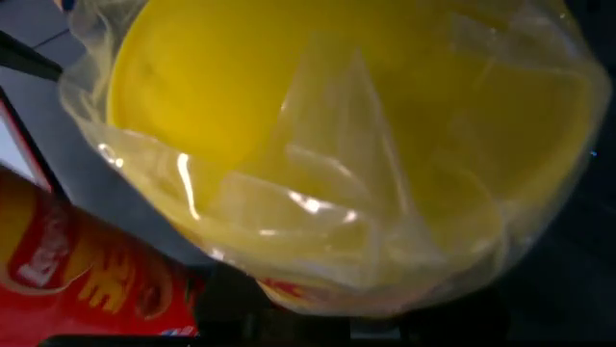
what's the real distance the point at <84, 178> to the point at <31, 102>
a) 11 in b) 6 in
b
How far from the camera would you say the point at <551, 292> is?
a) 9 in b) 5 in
a
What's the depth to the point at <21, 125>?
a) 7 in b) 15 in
b
